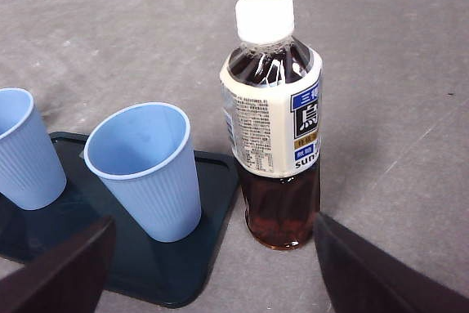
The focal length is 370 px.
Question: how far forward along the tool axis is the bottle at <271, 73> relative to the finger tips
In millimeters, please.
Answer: 94

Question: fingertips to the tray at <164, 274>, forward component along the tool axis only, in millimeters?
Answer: 143

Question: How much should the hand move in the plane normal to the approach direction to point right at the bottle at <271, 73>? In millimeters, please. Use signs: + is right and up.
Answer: [30, 32]

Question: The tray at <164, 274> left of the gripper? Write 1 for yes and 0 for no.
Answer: 1

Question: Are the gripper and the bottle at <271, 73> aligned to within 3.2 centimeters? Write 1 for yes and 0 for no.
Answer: 0

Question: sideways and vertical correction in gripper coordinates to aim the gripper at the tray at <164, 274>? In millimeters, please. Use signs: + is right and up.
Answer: [-42, -147]

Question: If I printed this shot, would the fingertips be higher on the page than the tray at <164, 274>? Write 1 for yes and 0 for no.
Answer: 1

